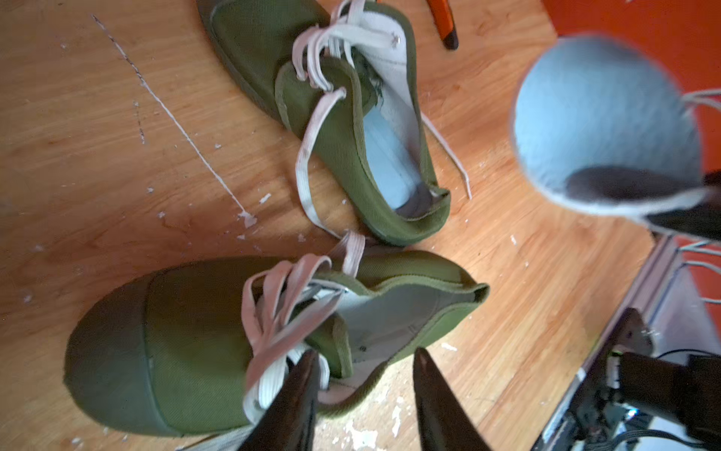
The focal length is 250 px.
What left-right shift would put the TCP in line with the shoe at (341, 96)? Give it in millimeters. 15 millimeters left or so.
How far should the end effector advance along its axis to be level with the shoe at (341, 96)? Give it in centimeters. 12.4 centimeters.
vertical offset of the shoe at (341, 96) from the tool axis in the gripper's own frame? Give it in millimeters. Move the gripper 80 millimeters up.
